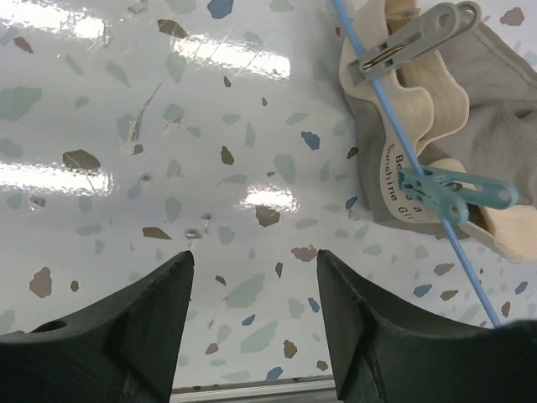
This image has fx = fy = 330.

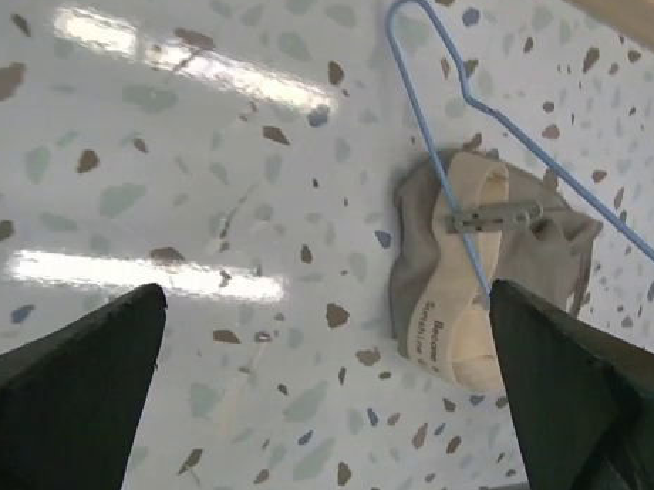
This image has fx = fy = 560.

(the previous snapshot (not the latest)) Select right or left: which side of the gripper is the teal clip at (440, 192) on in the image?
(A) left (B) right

(B) right

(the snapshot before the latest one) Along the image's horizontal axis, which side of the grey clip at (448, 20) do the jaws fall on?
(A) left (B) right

(A) left

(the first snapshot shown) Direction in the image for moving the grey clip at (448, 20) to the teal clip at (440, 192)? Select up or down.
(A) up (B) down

(B) down

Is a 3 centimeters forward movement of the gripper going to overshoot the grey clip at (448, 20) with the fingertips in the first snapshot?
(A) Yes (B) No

(B) No

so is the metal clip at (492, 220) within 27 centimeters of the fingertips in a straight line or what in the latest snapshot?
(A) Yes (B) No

(A) Yes

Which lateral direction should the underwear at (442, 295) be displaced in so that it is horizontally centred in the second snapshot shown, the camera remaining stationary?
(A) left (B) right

(A) left

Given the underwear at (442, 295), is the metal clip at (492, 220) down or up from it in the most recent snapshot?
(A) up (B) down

(A) up

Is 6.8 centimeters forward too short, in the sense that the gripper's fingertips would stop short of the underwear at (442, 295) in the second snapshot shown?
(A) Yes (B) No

(A) Yes

